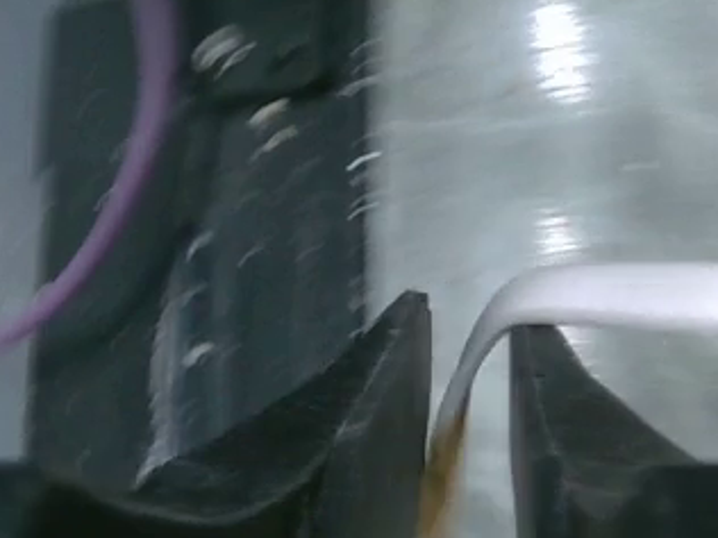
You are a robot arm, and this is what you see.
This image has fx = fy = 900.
> Distance, the surface at (x=212, y=341) to the surface at (x=457, y=491)?
a: 50 mm b: 15 mm c: 91 mm d: 28 mm
c
> What is the Euclidean distance between the surface at (x=580, y=160) and the surface at (x=32, y=194)?
a: 192 mm b: 109 mm
a
> Camera-to-surface at (x=62, y=230) range?
a: 160 mm b: 80 mm c: 40 mm d: 320 mm
d
